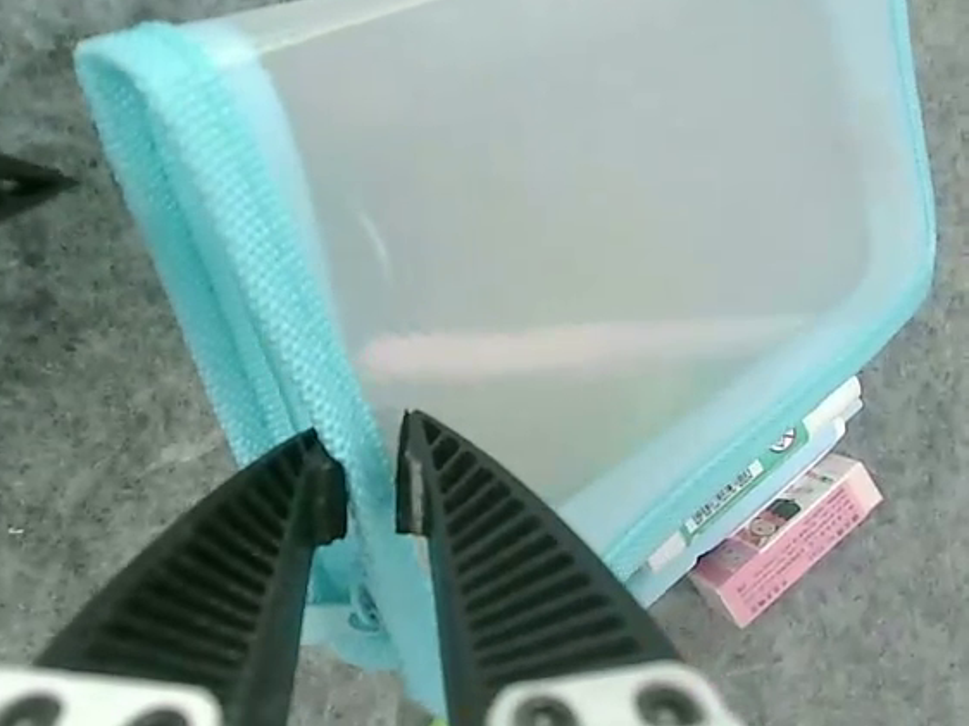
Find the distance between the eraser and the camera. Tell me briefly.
226 mm, roughly.
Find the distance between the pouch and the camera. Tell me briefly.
196 mm, roughly.
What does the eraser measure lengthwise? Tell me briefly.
Probably 61 mm.
